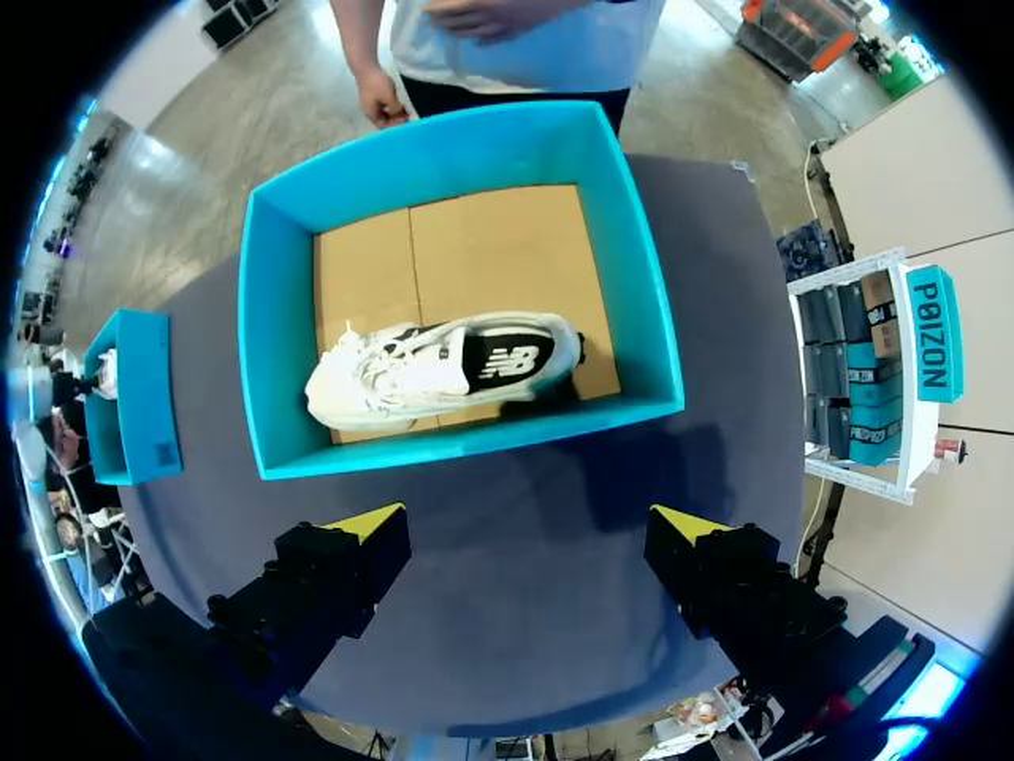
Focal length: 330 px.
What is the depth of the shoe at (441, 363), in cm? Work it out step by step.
Actual size ≈ 7.1 cm
Edges: (438, 326), (447, 411)
Size in the image = √((447 − 438)² + (411 − 326)²) = 85 px
Depth = focal length × actual size / size in the image = 330 × 7.1 / 85 = 27.6 cm
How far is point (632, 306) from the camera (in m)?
0.29
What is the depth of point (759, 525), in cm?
39.2
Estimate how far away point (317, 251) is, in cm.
34.8
